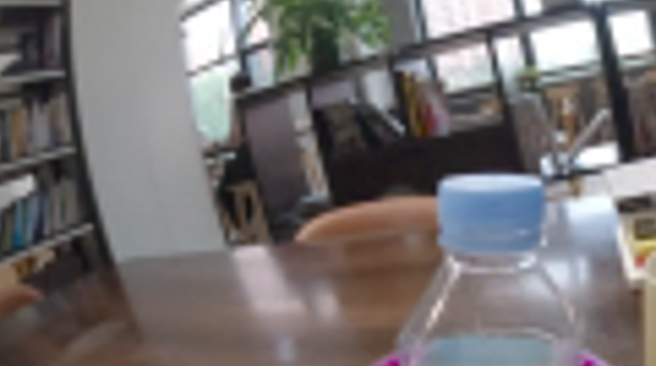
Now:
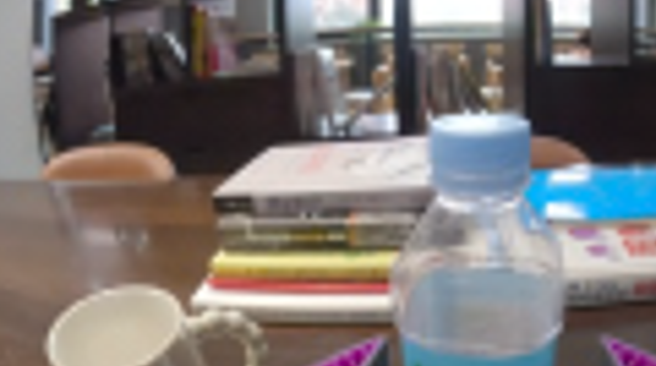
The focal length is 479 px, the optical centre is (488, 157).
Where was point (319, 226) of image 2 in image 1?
out of view
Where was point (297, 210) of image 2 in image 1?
out of view
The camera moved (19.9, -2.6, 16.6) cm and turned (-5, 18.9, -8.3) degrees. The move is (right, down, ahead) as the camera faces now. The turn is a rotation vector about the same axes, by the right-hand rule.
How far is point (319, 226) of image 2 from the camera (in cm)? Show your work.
Match in image 1: out of view, so can't triangulate
Depth by eye ≈ 36.6 cm
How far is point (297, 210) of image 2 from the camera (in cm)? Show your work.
Match in image 1: out of view, so can't triangulate
Depth by eye ≈ 37.5 cm
